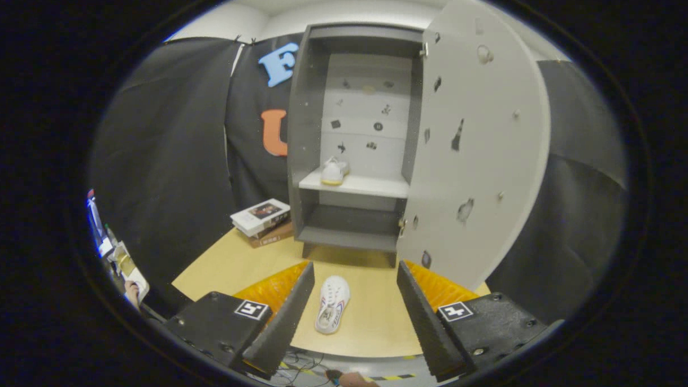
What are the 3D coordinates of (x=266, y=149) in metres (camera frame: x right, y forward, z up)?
(-0.449, 0.984, 0.293)

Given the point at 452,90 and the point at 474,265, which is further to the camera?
the point at 452,90

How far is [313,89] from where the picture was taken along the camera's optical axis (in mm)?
539

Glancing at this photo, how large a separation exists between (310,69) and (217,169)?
0.859 m

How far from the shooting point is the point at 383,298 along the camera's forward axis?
1.511 feet

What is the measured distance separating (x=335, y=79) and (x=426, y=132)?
517 millimetres

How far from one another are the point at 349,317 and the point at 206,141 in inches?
46.67

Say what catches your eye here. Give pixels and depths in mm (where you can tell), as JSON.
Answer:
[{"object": "open shoe cabinet", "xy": [349, 146], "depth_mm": 733}, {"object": "open door", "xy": [478, 140]}, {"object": "table", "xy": [377, 325], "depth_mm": 365}]

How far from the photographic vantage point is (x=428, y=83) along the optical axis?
1.113ft

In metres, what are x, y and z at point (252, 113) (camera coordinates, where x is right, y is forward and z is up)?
(-0.554, 0.918, 0.552)

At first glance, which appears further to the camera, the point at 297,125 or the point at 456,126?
the point at 297,125

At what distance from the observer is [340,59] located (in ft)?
1.946

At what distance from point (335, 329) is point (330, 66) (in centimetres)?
105.0

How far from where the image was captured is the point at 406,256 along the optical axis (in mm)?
447

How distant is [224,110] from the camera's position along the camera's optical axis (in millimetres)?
875

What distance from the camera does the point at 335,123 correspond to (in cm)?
70.6

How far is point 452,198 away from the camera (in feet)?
0.866
